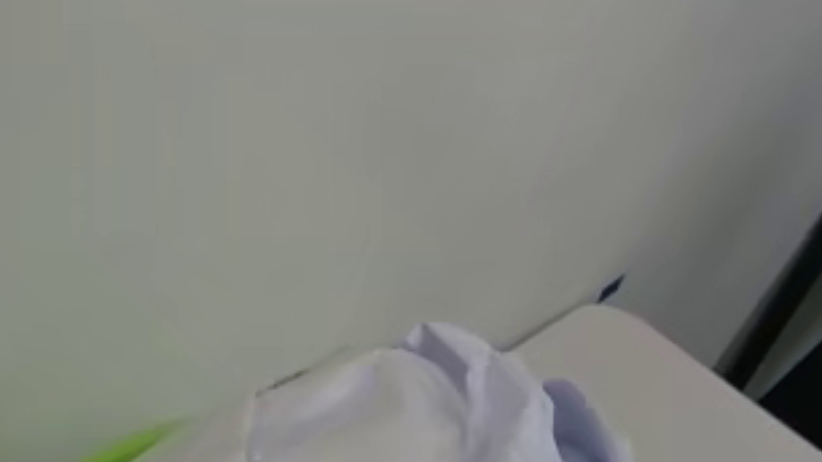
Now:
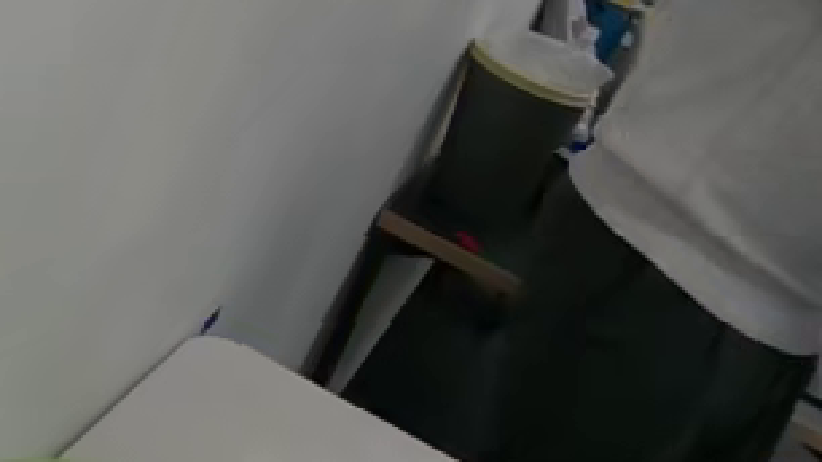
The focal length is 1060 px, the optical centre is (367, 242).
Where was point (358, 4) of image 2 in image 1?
out of view
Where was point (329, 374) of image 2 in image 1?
[747, 375]
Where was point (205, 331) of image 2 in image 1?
[603, 300]
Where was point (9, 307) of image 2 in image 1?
[357, 244]
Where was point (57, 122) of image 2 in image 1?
[420, 35]
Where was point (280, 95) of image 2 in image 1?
[717, 37]
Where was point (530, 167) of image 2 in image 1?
out of view
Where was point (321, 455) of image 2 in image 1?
out of view
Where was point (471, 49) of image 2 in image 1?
out of view
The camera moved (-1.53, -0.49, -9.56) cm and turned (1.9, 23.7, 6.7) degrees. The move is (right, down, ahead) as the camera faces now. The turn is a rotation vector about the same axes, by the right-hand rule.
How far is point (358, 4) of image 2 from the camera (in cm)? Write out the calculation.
In image 1: out of view, so can't triangulate
Estimated depth ≈ 89.8 cm
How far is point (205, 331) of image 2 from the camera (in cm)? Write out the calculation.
In image 1: (603, 300)
Lens distortion: small
Corrected for the turn = (603, 300) rotated by (-1.9, -23.7, -6.7) degrees = (166, 333)
Parallax in x = 166 - 205 = -39 px
Pixels from centre = 166 - 367 = -201 px
Depth = (focal length · move right - pixels from centre · move ahead) / parallax = (1060 · (-1.53) - (-201) · (-9.56)) / (-39) = (-1621.8 - 1921.56) / (-39) = -3543.36 / (-39) = 90.9 cm
